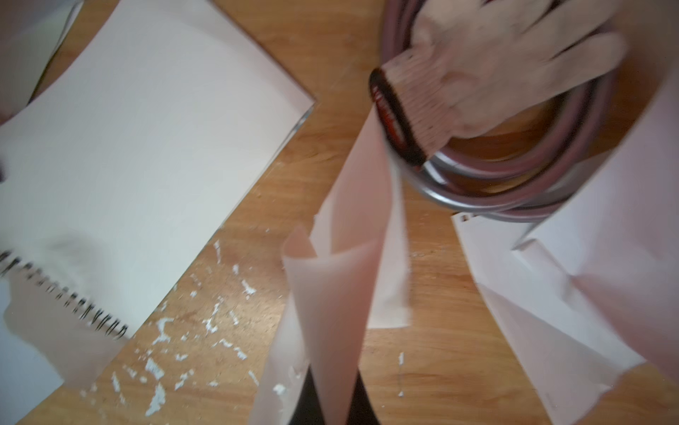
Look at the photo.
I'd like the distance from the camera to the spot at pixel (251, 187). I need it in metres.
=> Approximately 0.227 metres
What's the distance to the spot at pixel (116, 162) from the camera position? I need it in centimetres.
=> Approximately 23.4 centimetres
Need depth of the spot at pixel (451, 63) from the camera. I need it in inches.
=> Approximately 7.0 inches
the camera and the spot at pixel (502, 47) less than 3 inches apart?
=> No
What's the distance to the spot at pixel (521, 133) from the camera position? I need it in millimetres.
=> Approximately 202 millimetres
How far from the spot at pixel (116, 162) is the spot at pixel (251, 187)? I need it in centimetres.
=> Approximately 13.7 centimetres
